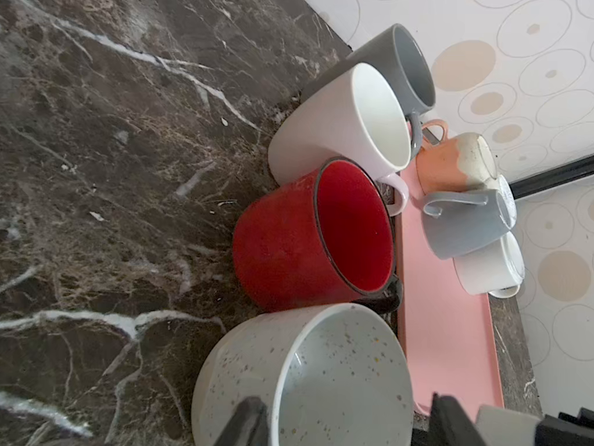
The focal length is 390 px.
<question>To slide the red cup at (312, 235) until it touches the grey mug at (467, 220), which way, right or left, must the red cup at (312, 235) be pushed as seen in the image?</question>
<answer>right</answer>
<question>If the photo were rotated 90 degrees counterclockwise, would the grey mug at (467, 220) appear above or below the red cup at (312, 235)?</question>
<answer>above</answer>
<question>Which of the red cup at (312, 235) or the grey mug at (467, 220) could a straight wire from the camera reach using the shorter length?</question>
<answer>the red cup</answer>
